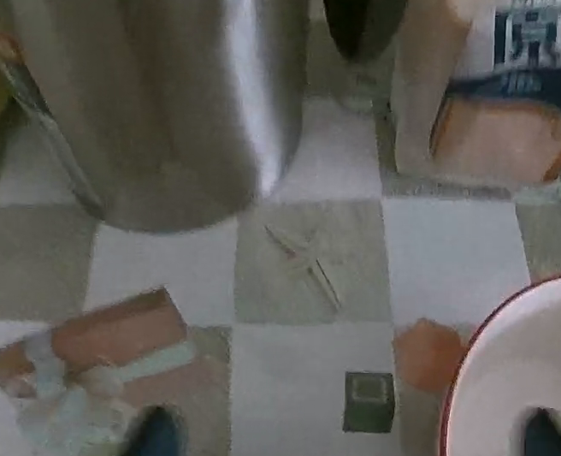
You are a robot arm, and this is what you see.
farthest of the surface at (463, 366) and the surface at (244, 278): the surface at (244, 278)
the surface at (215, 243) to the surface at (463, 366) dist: 12.5 cm
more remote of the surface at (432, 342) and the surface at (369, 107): the surface at (369, 107)
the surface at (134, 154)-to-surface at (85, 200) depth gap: 3.9 cm
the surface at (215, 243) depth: 23.2 cm
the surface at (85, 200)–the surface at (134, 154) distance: 5.4 cm
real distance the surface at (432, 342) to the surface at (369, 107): 12.8 cm
